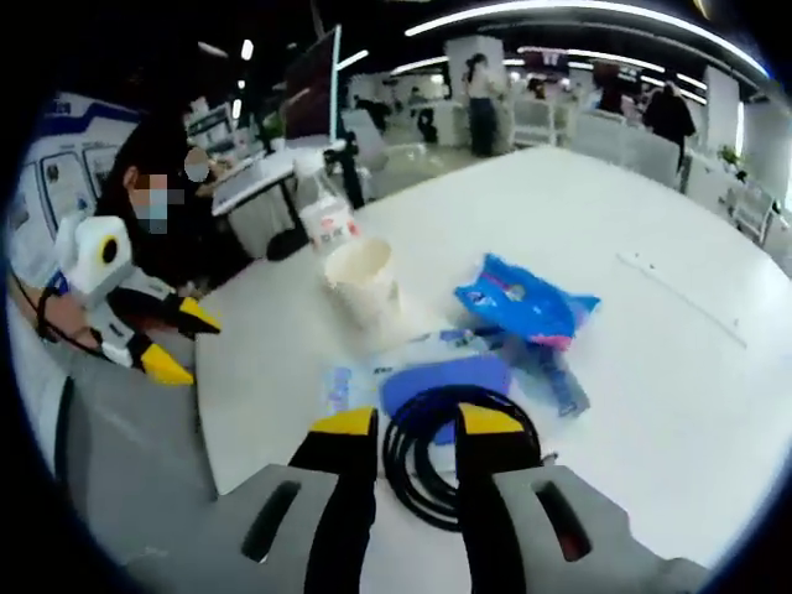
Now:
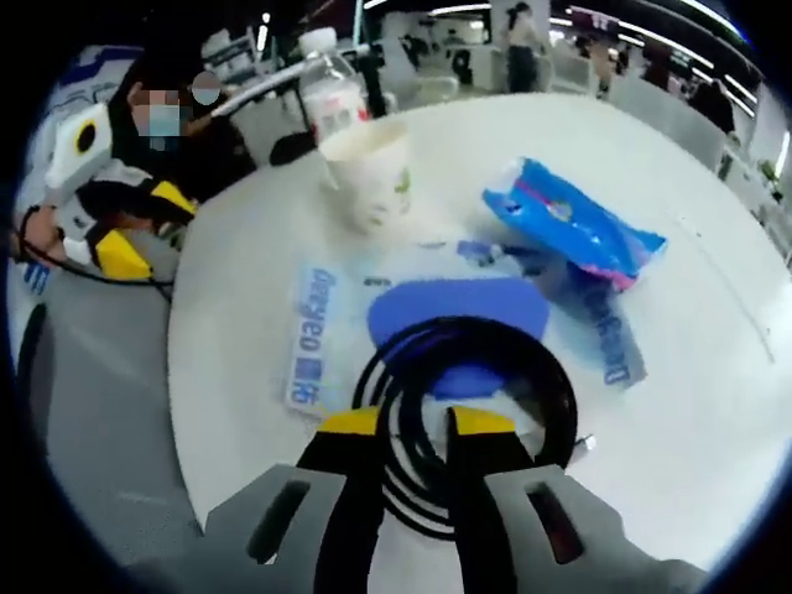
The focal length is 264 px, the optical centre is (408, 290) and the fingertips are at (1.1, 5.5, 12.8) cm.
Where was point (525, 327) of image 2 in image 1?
[495, 388]
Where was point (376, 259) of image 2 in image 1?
[379, 352]
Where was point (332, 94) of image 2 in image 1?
[326, 215]
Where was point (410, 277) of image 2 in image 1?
[407, 364]
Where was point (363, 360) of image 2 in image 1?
[382, 427]
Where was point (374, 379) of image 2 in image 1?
[391, 438]
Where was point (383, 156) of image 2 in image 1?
[377, 277]
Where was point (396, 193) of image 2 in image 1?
[389, 301]
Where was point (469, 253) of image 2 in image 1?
[449, 338]
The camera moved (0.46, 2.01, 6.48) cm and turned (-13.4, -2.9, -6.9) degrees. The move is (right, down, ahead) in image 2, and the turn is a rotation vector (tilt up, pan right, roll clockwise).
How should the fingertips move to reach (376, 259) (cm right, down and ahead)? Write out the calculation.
Match in image 1: (379, 352)
Lens distortion: too large to triangulate
Depth by eye ≈ 18.6 cm
Right of the camera = (x - centre x) × depth / focal length = (376 - 408) × 18.6 / 264 = -2.3 cm
Down from the camera = (y - centre y) × depth / focal length = (259 - 290) × 18.6 / 264 = -2.2 cm
Offset = (right, down, depth) - fingertips = (-2.3, -2.2, 18.6) - (1.1, 5.5, 12.8) = (-3.4, -7.7, 5.8) cm
Would closing now pinch that exact spot? no
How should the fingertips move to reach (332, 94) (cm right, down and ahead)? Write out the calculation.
Match in image 1: (326, 215)
Lens distortion: too large to triangulate
Depth by eye ≈ 17.1 cm
Right of the camera ≈ -6.5 cm
Down from the camera ≈ -16.6 cm
Offset = (right, down, depth) - fingertips = (-6.5, -16.6, 17.1) - (1.1, 5.5, 12.8) = (-7.6, -22.1, 4.3) cm
Would closing now pinch that exact spot? no
